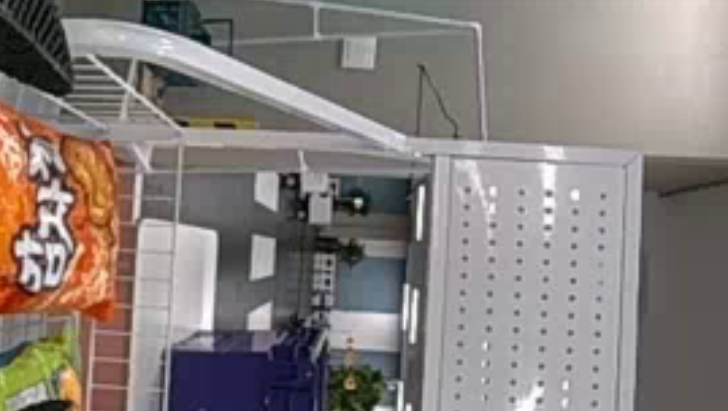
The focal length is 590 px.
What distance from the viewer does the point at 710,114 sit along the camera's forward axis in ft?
7.35

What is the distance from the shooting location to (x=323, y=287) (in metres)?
8.50

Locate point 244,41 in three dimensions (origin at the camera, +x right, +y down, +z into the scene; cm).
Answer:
(-42.7, -58.0, 209.2)

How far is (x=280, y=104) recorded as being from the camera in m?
0.41

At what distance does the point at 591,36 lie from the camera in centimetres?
225.1

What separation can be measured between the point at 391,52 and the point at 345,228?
21.280 feet

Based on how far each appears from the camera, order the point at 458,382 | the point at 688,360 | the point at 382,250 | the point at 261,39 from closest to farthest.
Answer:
the point at 458,382
the point at 261,39
the point at 688,360
the point at 382,250

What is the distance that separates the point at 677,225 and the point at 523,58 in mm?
1275

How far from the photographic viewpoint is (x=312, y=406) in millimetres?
1127

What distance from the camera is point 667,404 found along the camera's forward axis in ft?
9.26

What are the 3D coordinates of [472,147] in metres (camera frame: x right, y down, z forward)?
(0.100, -0.054, 0.570)

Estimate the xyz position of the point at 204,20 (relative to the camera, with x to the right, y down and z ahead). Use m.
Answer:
(-0.579, -0.668, 2.115)

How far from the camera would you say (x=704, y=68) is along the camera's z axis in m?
2.25

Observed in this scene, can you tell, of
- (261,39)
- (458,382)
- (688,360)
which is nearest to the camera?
(458,382)

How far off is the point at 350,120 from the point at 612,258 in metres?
0.28

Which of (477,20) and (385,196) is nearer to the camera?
(477,20)

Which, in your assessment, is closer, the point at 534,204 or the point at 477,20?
the point at 534,204

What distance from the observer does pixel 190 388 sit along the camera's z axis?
1.15 meters

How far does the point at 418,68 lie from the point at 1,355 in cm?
195.0

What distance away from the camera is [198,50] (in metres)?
0.34

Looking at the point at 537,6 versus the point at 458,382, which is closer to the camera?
the point at 458,382

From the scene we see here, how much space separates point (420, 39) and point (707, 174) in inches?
50.24

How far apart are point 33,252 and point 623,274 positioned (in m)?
0.50
